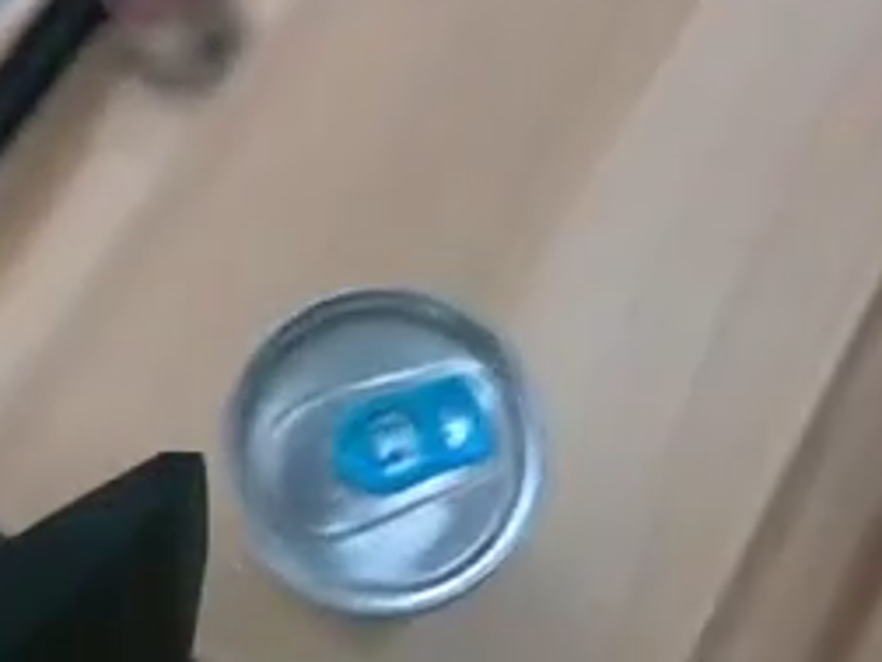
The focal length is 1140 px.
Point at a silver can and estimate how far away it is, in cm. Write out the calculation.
Pixel: (383, 439)
Edges: (385, 292), (385, 614)
Size in the image = 614 − 292 = 322 px
Real size ≈ 5.0 cm
Distance from the camera = focal length × real size / size in the image = 1140 × 5.0 / 322 = 17.7 cm
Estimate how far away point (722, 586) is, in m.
0.31
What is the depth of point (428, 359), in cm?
18.2
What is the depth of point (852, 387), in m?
0.48
